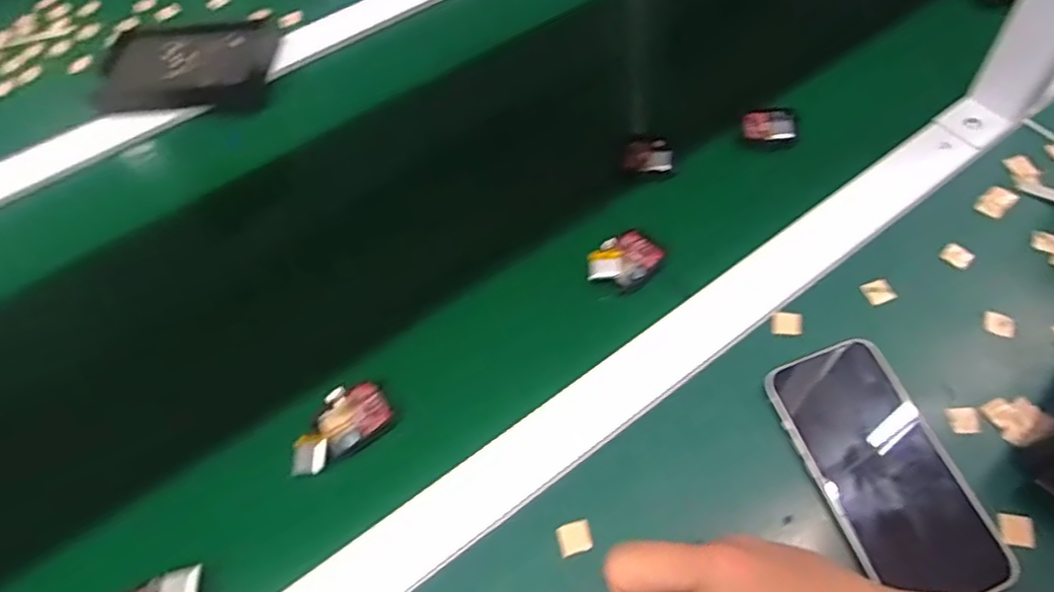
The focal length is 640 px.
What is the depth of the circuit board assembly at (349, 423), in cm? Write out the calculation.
Endpoints: (291, 472), (393, 409)
Real span ≈ 7.1 cm
Span in the image = √((393 - 291)² + (472 - 409)²) = 120 px
Distance from the camera = focal length · real span / span in the image = 640 · 7.1 / 120 = 37.9 cm
